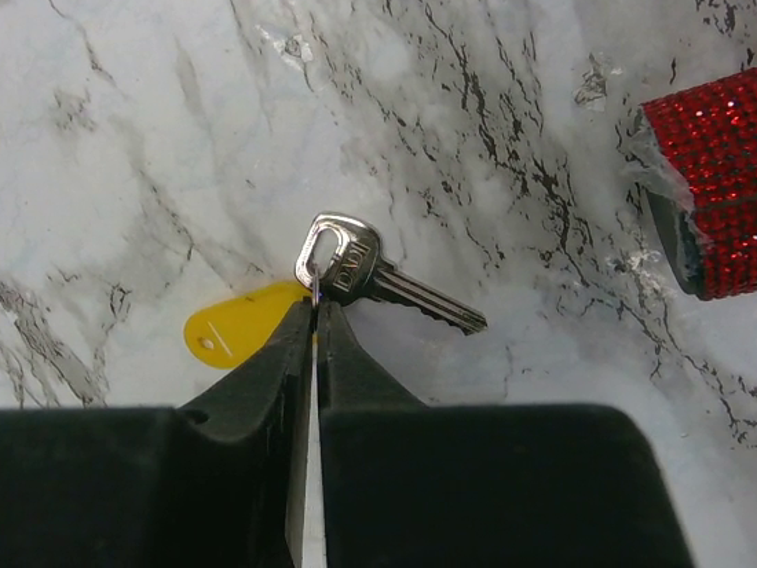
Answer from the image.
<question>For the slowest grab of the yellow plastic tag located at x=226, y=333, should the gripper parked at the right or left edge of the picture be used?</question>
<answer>right</answer>
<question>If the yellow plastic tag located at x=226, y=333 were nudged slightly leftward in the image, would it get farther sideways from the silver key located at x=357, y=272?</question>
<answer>yes</answer>
